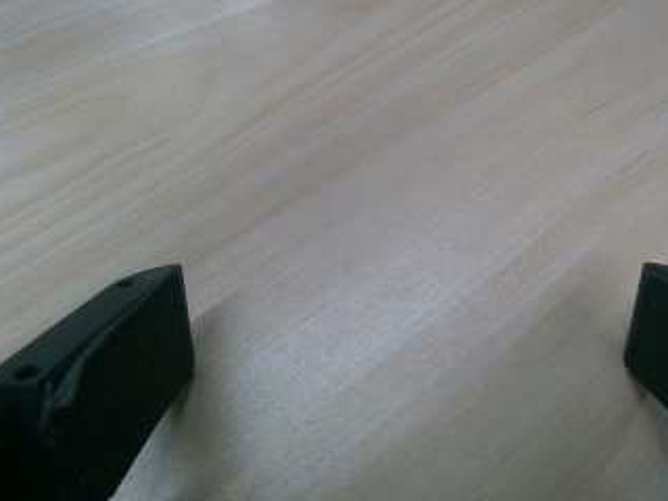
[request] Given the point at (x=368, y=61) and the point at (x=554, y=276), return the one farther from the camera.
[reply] The point at (x=368, y=61).
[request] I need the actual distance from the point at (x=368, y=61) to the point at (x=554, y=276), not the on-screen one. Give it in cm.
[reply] ~8.5 cm.
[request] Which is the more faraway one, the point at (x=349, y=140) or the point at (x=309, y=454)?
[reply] The point at (x=349, y=140).
